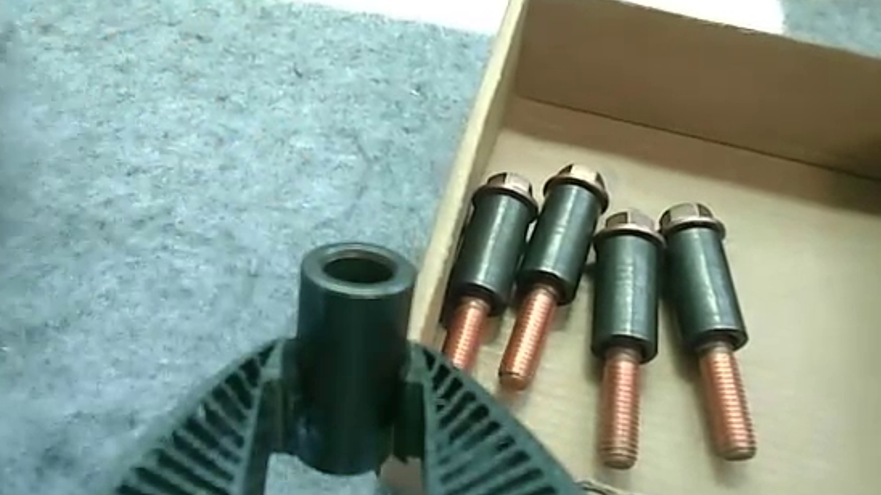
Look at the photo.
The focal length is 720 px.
Operator: the upright black sleeve, width
Give it in millimetres. A rough figure will do. Digits only.
Robot: 17
Operator: What is the length of the upright black sleeve at its widest or tallest, whichever is longer? Give it in millimetres. A rough figure will do. Digits only.
Robot: 38
